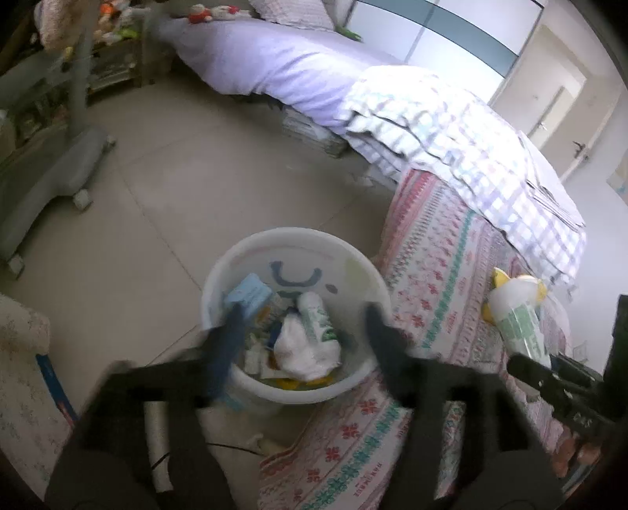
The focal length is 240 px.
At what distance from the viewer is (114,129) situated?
0.678 metres

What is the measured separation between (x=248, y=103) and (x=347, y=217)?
75.1cm

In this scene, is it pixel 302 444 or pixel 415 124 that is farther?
pixel 415 124

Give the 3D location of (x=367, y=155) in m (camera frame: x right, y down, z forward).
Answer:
(0.156, -0.226, 0.556)

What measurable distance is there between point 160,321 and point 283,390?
38.8cm

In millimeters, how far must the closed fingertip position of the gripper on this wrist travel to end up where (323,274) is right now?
190

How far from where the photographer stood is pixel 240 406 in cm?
29.7

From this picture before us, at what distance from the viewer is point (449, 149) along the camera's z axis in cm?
38.1

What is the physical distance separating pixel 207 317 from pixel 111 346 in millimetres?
387

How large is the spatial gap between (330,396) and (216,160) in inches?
29.55

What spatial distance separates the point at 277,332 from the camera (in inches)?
12.12

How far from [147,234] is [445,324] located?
641 millimetres

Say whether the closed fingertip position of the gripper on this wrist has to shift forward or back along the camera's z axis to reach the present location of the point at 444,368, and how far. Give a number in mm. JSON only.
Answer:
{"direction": "back", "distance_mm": 68}

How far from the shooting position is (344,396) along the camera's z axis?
198mm

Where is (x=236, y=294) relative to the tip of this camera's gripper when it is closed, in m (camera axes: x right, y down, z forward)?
(-0.074, 0.018, 0.125)

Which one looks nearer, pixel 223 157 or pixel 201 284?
pixel 201 284

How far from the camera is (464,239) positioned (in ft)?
1.169

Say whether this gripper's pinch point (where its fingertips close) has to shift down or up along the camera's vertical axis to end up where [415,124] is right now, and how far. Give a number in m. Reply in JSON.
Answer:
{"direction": "up", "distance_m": 0.265}

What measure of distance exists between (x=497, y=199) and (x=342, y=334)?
1.276ft

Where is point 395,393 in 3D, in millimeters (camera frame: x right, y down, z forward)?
(29, 47, 63)

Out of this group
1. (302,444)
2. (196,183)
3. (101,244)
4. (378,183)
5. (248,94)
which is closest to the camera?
(302,444)

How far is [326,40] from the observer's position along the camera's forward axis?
2.687 ft

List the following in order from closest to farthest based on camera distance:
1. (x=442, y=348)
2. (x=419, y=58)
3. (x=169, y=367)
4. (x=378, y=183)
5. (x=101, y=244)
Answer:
(x=169, y=367) < (x=442, y=348) < (x=101, y=244) < (x=378, y=183) < (x=419, y=58)

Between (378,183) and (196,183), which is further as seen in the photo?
(378,183)

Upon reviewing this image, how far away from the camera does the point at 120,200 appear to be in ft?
1.763

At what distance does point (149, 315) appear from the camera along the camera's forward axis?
425mm

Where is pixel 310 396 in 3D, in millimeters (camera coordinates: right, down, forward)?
(5, 119, 167)
